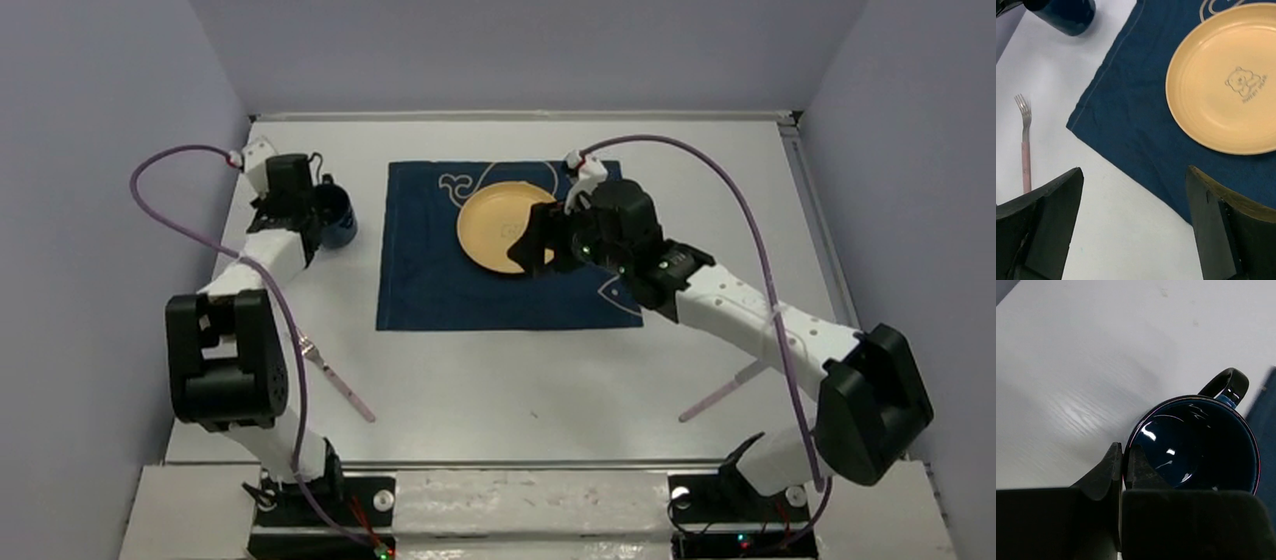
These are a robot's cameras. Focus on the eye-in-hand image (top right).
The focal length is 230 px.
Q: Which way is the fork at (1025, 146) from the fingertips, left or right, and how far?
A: 0.226 meters left.
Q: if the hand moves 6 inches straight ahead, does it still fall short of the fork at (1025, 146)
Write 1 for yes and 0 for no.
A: 1
